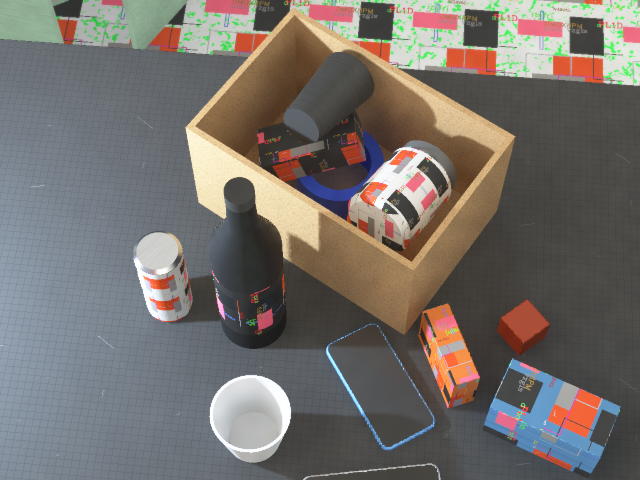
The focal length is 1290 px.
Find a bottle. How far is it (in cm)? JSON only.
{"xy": [248, 270], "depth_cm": 130.9}
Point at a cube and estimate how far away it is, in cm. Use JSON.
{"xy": [523, 327], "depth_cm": 145.0}
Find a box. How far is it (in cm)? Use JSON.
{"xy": [312, 156], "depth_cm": 148.8}
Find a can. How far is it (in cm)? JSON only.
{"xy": [163, 275], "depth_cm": 138.4}
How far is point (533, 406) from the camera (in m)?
1.371
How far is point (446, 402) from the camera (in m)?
1.445
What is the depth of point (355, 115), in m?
1.506
